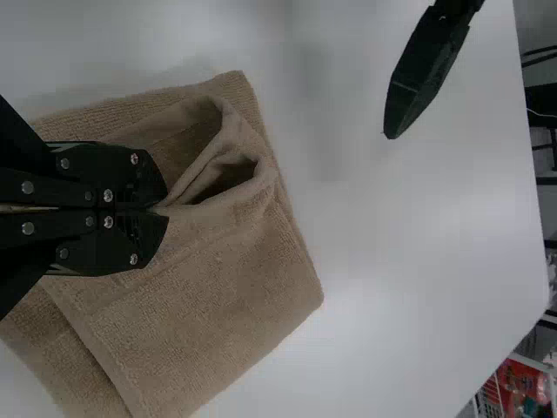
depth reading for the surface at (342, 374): 35.7 centimetres
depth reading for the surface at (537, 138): 229.6 centimetres
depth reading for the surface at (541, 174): 238.2 centimetres
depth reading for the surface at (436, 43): 26.0 centimetres
